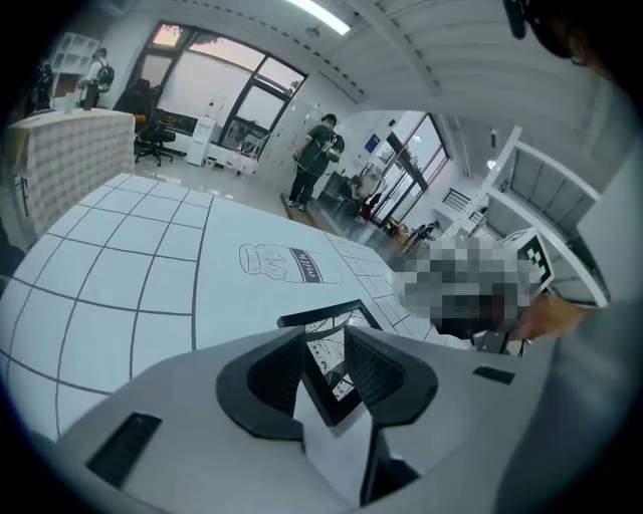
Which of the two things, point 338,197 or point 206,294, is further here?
point 338,197

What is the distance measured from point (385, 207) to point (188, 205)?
5.95 metres

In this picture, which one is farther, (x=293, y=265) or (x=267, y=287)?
(x=293, y=265)

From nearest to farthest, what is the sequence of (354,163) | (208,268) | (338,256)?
1. (208,268)
2. (338,256)
3. (354,163)

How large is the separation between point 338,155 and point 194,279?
103.90 inches

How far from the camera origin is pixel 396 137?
3.56 meters

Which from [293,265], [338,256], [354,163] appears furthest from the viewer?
[354,163]

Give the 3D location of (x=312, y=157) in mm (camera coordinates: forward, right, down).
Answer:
(2136, -197, -1542)

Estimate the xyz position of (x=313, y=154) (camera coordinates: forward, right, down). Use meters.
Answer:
(2.110, -0.180, -1.581)

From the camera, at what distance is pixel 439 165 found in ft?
15.97

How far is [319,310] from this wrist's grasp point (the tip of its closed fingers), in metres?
0.09

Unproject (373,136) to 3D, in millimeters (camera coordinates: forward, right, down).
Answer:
(3148, 1198, -3003)

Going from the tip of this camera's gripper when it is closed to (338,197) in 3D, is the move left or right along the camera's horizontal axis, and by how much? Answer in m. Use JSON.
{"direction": "right", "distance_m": 0.312}

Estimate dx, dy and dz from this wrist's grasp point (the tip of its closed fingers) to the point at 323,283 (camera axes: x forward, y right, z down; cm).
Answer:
(14.1, -1.2, -0.6)

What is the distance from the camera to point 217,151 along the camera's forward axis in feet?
7.28

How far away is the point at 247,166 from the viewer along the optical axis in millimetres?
2561

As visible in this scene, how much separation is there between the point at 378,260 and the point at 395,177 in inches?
208.50

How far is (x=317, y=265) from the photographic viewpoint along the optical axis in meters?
0.28

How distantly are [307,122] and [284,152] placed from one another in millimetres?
687

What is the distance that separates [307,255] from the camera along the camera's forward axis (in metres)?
0.29

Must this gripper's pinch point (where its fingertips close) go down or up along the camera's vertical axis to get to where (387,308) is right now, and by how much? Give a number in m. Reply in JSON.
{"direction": "down", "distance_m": 0.065}

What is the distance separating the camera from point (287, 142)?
92.41 inches

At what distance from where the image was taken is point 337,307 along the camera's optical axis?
0.22 meters

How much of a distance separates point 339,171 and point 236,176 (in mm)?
2359

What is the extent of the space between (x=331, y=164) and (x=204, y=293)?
3.50 meters

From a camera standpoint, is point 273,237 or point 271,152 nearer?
point 273,237

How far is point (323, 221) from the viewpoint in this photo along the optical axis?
261.6 centimetres
